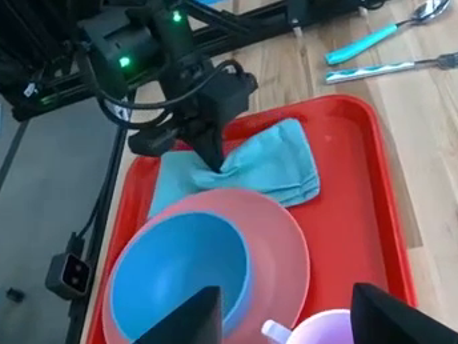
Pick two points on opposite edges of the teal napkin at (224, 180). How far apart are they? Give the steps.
Physical size ≈ 22.1 cm
Edges: (152, 201), (312, 156)
Apparent size = sqrt((312 - 152)^2 + (201 - 156)^2) = 166 px
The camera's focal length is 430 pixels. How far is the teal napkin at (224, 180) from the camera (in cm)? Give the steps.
Depth = focal length * physical size / apparent size = 430 * 22.1 / 166 = 57.2 cm
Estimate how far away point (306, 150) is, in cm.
53.7
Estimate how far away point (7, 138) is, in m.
2.68
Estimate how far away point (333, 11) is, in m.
0.69
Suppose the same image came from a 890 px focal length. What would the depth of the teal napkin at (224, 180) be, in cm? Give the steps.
Depth = focal length * physical size / apparent size = 890 * 22.1 / 166 = 118.5 cm
